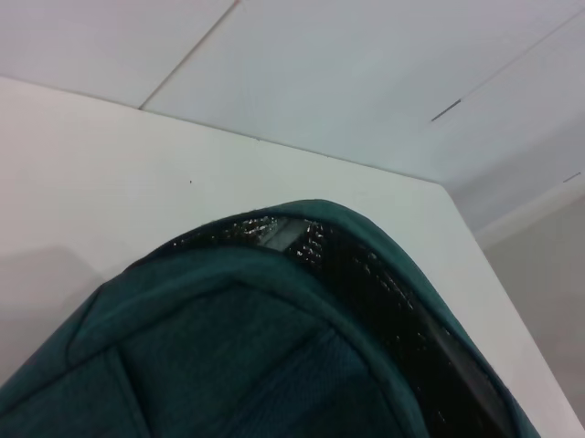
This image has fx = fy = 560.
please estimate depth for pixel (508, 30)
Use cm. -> Pixel (508, 30) sits about 56.0 cm away.
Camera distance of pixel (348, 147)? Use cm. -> I'd estimate 67.9 cm.
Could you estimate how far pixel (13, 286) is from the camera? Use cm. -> 30.4 cm.
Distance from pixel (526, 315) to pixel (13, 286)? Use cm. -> I'd say 138.9 cm.
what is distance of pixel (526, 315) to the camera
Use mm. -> Roughly 1444 mm.
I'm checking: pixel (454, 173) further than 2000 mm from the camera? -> Nope
